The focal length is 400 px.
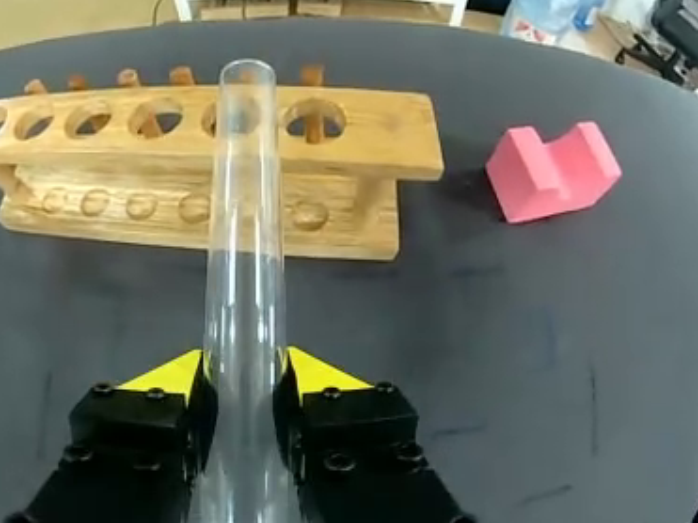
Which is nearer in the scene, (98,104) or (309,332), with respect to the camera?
(98,104)

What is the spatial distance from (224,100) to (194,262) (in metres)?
0.100

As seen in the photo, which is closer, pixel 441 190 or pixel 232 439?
pixel 232 439

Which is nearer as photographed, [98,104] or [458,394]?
[98,104]

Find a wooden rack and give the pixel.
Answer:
[115, 175]

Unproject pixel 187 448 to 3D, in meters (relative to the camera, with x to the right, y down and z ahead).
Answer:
(-0.031, 0.041, 0.072)

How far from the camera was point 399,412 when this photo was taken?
0.081 meters

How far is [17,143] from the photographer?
116mm

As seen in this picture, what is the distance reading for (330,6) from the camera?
1.341 meters

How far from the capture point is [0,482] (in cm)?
13.1

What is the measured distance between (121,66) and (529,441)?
370 millimetres

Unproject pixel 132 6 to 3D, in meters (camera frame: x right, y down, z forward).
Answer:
(-0.949, -1.175, 1.352)

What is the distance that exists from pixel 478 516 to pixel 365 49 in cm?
30.9

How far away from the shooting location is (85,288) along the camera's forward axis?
0.180 metres

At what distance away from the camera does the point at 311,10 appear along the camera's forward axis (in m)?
1.328

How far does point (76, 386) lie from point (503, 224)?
0.827 feet

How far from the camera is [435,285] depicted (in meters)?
0.208

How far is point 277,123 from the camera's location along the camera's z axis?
0.411ft
